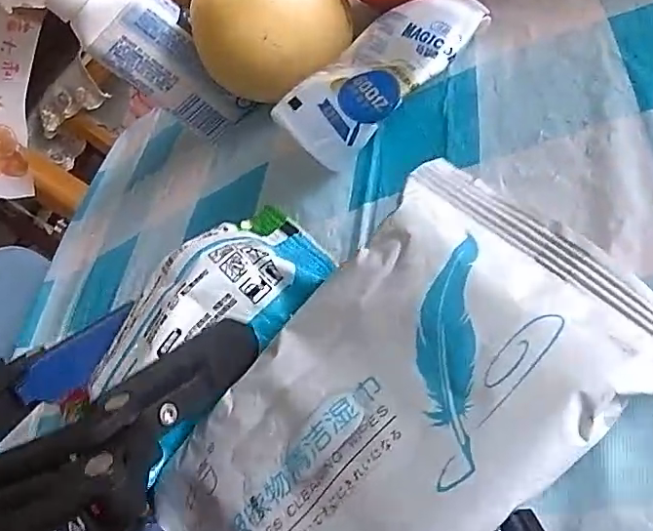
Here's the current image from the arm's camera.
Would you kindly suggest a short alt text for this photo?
Gripper near packets on a checked tablecloth

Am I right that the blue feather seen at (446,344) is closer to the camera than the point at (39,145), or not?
yes

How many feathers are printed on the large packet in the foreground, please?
There is one feather printed on it.

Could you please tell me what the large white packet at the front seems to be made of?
Thin, flexible plastic film

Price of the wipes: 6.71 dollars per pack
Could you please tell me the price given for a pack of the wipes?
6.71 dollars

